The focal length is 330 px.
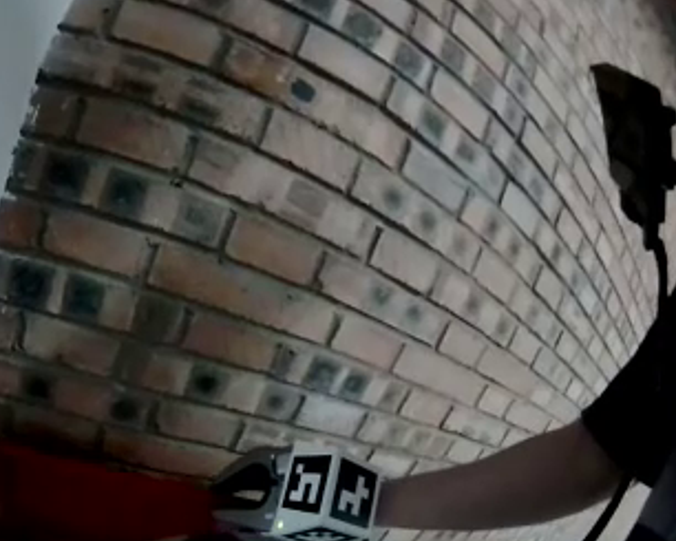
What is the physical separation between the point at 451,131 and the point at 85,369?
1.875 feet

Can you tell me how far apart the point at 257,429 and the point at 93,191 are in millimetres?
359

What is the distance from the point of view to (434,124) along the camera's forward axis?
0.482 meters

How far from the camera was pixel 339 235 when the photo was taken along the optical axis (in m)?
0.430

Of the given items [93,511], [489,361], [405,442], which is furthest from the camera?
[489,361]

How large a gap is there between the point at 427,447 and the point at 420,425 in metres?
0.065

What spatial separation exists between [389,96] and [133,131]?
307mm

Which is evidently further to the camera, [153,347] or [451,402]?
[451,402]

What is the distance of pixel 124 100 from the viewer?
296 millimetres

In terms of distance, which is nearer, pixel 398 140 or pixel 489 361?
pixel 398 140

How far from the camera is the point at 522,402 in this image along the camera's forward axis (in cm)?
71.6

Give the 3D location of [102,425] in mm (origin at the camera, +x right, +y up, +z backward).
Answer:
(-278, -179, -303)

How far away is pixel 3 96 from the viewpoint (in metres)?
0.198

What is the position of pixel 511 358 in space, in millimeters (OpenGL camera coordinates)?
(344, -151, -655)

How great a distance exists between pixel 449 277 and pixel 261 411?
0.338 meters

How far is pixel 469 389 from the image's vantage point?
60.8 cm

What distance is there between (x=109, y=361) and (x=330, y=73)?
42.3 centimetres

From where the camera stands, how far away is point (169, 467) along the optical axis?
0.350 m

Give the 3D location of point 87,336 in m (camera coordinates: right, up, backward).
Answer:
(-0.268, -0.059, -0.290)

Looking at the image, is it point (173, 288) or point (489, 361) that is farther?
point (489, 361)

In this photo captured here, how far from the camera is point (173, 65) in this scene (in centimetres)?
31.6

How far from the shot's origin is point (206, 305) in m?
0.357

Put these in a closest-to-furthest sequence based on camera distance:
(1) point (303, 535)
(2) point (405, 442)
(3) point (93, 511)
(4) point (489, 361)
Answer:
(1) point (303, 535) < (3) point (93, 511) < (2) point (405, 442) < (4) point (489, 361)
